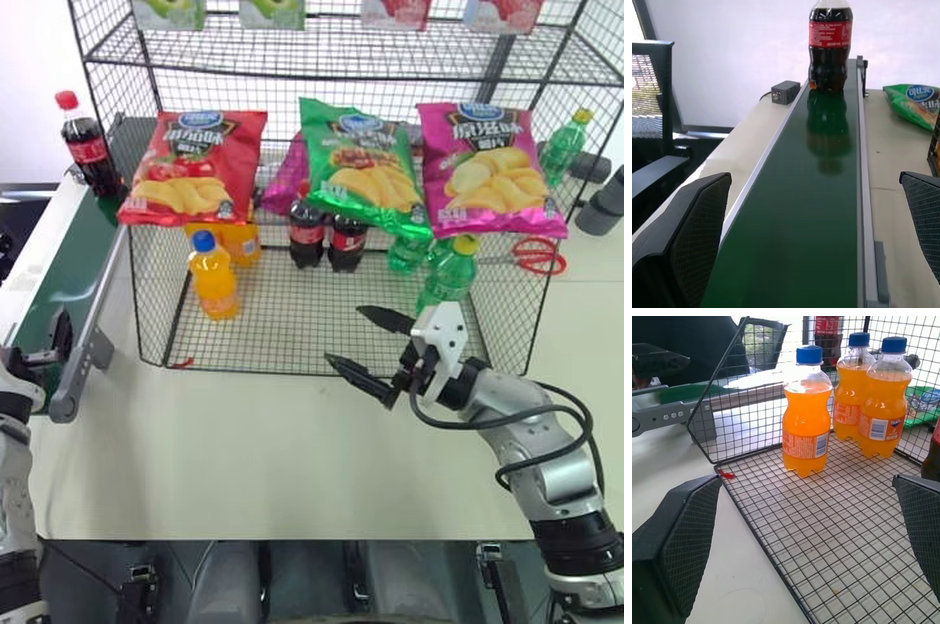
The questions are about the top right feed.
<question>Guess how far the bottle @ (x=830, y=46) is from the lens.</question>
<answer>Its depth is about 13.2 inches.</answer>
<question>Guess how far the point at (x=799, y=131) is from the lens.</question>
<answer>Its depth is about 10.7 inches.</answer>
<question>Guess how far the point at (x=872, y=234) is from the lens.</question>
<answer>Its depth is about 5.9 inches.</answer>
<question>Guess how far the point at (x=827, y=195) is from the lens.</question>
<answer>Its depth is about 7.2 inches.</answer>
<question>Guess how far the point at (x=821, y=197) is from the lens.</question>
<answer>Its depth is about 7.1 inches.</answer>
<question>Guess how far the point at (x=667, y=135) is from the lens.</question>
<answer>Its depth is about 27.8 inches.</answer>
